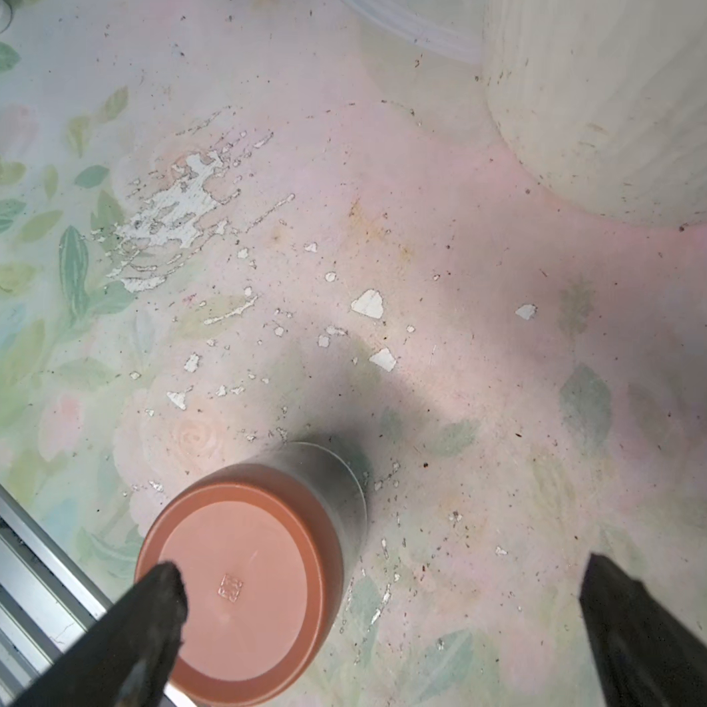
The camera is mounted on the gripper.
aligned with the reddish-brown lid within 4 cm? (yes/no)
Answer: no
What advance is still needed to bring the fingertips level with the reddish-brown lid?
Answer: approx. 6.1 cm
